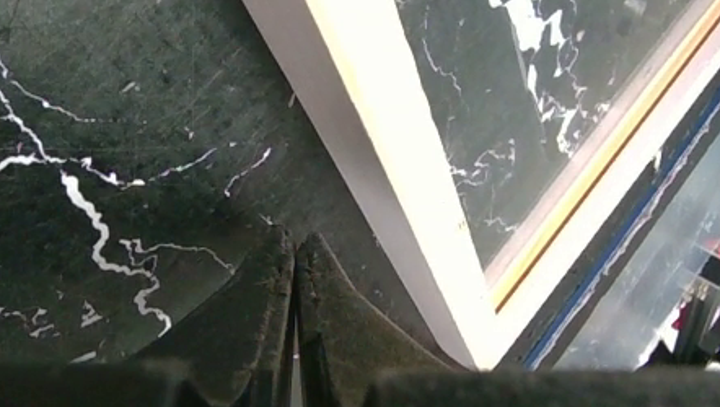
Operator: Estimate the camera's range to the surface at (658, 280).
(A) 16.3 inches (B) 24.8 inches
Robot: (B)
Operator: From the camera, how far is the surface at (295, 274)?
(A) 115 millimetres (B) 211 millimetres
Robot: (A)
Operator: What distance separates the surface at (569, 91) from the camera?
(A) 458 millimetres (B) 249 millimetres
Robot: (B)
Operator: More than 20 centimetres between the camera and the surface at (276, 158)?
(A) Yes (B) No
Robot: (B)
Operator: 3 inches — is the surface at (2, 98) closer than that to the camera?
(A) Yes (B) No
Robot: (B)
